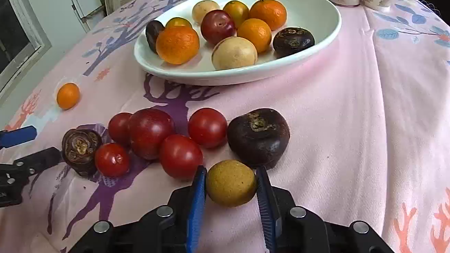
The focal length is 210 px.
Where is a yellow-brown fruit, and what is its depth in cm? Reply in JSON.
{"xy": [231, 182], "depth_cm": 11.1}
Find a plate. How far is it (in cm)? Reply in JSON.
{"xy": [313, 22], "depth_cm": 23.5}
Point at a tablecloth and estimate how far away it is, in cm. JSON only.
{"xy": [386, 97], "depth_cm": 15.3}
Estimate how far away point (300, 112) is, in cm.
16.5
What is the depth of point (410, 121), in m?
0.130
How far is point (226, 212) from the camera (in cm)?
12.6
